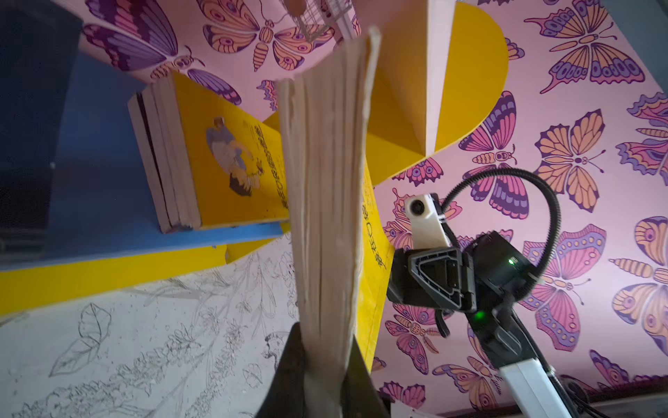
Query: How far is the spot at (390, 338) from where the picture was taken (cm)? Digits only.
Result: 74.1
Query: Give the depth of the spot at (241, 341) relative to the camera. I need it in cm. Digits only.
Result: 41.7
Query: Need depth of the spot at (588, 188) from the camera. I need it in cm. Digits only.
Result: 57.3
Query: depth of the spot at (439, 77)
I need it in cm. Digits only.
Result: 14.6
Query: What is the depth value of the spot at (80, 168) (cm)? Digits only.
Result: 19.2
Query: What's the depth of the spot at (475, 105) in this frame (cm)? Digits only.
Result: 30.2
